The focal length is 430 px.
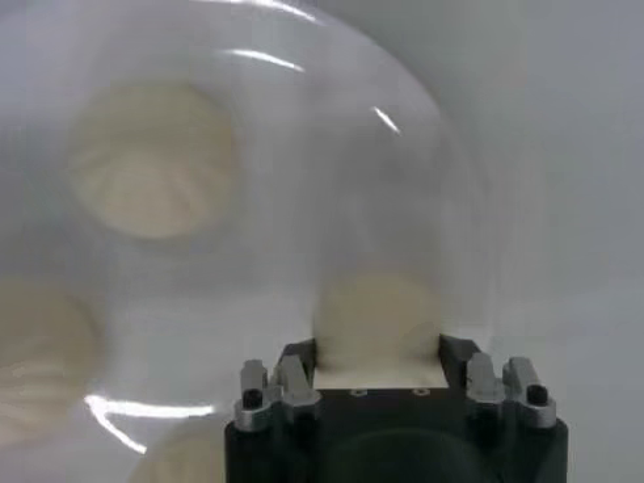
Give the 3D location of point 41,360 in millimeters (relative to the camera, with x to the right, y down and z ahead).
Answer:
(-141, 60, 228)

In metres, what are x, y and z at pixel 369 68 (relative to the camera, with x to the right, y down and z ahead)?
(0.027, -0.097, 0.244)

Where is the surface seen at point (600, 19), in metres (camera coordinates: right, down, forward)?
(0.191, -0.153, 0.280)

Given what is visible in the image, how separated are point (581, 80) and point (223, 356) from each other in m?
0.291

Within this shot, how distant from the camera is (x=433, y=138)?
25.1 cm

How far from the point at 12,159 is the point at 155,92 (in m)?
0.076

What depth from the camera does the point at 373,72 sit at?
0.244 m

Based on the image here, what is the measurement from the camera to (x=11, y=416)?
225 mm

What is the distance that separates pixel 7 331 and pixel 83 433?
0.066 meters

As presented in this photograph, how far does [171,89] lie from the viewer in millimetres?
240

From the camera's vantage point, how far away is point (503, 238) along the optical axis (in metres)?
0.270

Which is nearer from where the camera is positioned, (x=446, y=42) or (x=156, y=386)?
(x=156, y=386)

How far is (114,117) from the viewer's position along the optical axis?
0.236 meters

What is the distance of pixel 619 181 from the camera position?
28.1cm

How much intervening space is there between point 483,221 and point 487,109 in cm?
7.3

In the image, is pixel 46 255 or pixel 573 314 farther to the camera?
pixel 573 314

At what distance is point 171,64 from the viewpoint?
0.783 ft

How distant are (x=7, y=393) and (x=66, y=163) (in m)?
0.117

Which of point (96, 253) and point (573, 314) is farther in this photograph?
point (573, 314)

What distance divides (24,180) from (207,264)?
9.8 cm

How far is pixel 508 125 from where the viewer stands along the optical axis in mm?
272
